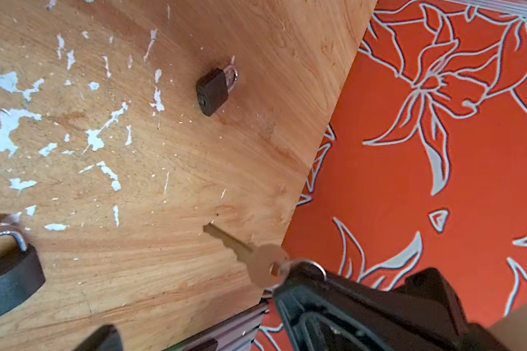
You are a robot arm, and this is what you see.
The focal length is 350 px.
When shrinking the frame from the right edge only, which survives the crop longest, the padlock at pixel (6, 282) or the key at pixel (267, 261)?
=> the padlock
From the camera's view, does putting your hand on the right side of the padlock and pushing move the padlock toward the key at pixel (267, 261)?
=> no
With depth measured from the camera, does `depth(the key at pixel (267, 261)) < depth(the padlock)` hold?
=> yes
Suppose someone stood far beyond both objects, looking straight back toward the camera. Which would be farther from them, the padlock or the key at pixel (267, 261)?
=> the key
